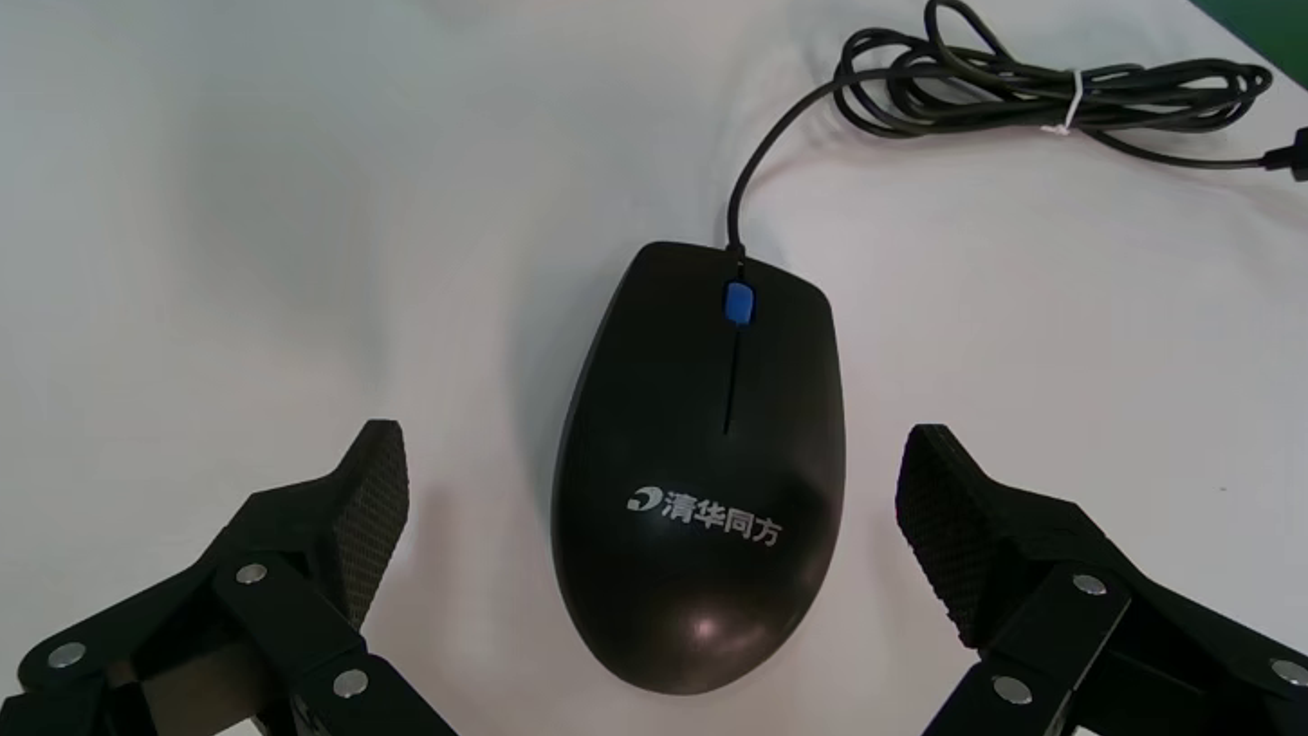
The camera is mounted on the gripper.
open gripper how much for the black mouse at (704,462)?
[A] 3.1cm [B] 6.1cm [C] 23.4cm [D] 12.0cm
B
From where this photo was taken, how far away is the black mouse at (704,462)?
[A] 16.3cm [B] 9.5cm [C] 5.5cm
A
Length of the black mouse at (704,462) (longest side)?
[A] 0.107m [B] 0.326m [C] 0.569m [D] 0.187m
A
